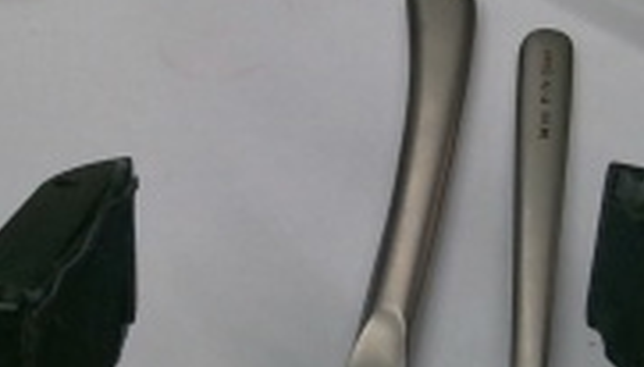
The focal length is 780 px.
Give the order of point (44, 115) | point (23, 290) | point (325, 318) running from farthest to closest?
point (44, 115) → point (325, 318) → point (23, 290)

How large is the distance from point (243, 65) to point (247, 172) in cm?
3.7

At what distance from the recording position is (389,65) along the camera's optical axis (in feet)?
0.664

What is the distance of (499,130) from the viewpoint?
18.6cm

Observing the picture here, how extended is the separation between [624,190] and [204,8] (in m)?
0.156

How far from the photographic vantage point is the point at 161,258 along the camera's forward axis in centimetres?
17.6

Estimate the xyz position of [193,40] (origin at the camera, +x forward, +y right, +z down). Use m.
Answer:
(0.217, -0.036, -0.040)

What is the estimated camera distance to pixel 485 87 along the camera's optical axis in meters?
0.195

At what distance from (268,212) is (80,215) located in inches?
3.87

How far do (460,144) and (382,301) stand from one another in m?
0.046

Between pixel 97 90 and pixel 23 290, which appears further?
pixel 97 90

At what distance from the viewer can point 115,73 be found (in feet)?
0.698

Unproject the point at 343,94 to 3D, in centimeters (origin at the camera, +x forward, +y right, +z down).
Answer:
(19.8, 0.5, -2.3)

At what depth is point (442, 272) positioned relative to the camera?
0.166 m

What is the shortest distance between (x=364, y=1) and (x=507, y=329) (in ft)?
0.340

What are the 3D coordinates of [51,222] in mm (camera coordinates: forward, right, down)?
(81, -29, 4)

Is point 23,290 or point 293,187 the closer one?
point 23,290

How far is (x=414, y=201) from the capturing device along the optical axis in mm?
175

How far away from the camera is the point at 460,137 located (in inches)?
7.34

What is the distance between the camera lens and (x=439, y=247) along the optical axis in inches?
6.70

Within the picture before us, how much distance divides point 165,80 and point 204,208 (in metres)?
0.045

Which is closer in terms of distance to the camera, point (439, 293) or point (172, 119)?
point (439, 293)

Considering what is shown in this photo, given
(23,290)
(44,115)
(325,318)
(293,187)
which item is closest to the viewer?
(23,290)
